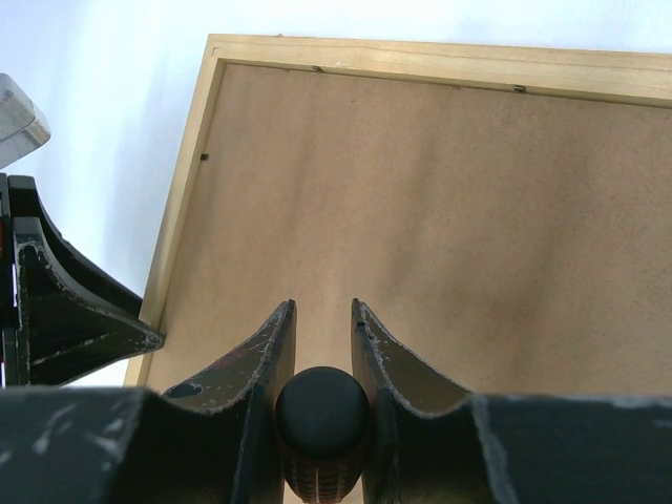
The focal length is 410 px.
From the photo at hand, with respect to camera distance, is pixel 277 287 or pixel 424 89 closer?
pixel 424 89

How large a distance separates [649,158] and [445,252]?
0.082 m

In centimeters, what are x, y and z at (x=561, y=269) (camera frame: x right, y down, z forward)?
(8.9, 0.5, 16.1)

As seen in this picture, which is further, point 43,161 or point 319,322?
point 43,161

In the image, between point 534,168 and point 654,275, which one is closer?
point 654,275

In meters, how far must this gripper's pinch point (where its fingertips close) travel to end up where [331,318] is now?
0.068

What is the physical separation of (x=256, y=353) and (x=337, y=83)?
17.3 cm

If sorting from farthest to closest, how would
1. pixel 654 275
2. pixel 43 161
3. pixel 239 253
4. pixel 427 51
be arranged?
pixel 43 161 > pixel 239 253 > pixel 427 51 > pixel 654 275

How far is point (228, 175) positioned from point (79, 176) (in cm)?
19.9

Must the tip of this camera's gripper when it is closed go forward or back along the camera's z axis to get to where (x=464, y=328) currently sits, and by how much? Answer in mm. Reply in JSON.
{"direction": "forward", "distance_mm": 30}

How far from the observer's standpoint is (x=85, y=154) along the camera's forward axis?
1.208ft

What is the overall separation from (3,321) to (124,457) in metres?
0.227

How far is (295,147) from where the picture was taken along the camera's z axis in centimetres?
23.5

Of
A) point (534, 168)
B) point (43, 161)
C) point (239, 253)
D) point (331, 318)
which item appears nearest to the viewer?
point (534, 168)

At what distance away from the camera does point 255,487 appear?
0.068 meters

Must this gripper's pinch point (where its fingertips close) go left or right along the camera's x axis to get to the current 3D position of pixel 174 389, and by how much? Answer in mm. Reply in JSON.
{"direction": "left", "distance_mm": 26}

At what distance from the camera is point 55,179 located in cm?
39.7

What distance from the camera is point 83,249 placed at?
36.0cm

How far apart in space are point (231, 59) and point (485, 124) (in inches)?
6.66

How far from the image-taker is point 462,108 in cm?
18.5

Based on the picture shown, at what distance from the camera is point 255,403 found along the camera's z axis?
68 millimetres

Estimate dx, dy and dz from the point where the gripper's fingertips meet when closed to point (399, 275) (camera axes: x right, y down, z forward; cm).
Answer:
(3.4, -1.1, 4.8)

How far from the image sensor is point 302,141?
0.233 meters

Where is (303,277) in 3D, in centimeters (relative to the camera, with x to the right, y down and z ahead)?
(-1.8, 1.2, 22.7)

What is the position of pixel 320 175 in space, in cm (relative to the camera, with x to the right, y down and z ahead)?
(-0.8, -4.3, 22.5)

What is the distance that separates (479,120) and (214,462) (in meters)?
0.174

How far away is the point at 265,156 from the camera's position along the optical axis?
24.7 centimetres
